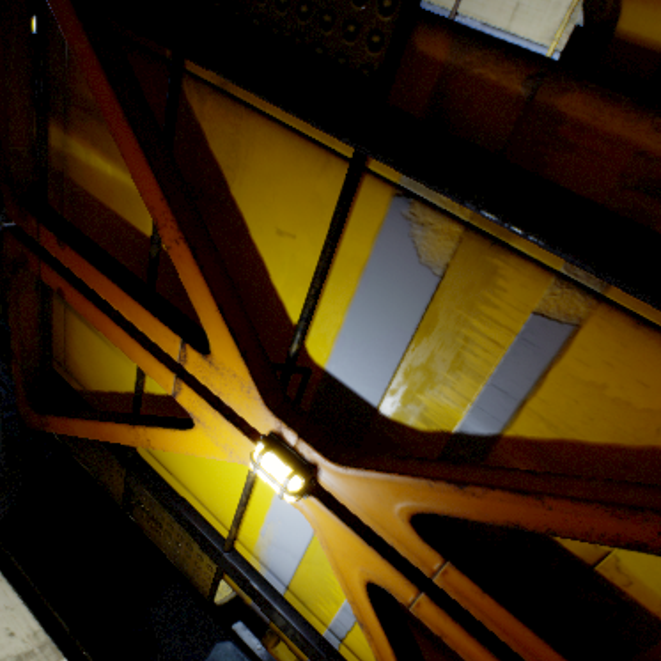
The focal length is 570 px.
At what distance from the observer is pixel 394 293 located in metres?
1.47

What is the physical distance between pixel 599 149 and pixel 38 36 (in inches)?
72.1

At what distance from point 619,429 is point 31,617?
897 cm

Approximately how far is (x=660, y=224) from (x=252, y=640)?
2653 millimetres

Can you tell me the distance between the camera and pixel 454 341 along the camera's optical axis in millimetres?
1412

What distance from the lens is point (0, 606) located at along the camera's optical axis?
731 cm

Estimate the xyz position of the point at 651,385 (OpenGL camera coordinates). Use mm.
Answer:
(624, -117, -1187)

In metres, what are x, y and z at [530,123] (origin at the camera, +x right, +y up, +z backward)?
(0.37, 0.39, -1.19)

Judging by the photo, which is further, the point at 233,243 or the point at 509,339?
the point at 233,243

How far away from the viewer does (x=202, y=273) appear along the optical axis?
165cm

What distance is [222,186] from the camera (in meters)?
1.72

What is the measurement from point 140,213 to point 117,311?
37cm

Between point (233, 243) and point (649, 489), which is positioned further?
point (233, 243)

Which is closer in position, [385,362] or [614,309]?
[614,309]

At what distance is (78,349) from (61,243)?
67 cm

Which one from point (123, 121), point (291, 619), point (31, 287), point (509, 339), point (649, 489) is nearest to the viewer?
point (649, 489)

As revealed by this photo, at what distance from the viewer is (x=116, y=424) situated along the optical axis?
2235 millimetres

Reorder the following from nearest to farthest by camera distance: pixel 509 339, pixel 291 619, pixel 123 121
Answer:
1. pixel 509 339
2. pixel 123 121
3. pixel 291 619

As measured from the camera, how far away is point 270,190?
1.62 metres

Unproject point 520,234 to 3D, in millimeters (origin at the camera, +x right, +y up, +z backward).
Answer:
(366, 180, -1199)

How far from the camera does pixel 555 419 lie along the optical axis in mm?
1317

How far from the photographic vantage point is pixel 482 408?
4.64 feet

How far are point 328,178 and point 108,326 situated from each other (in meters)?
1.04
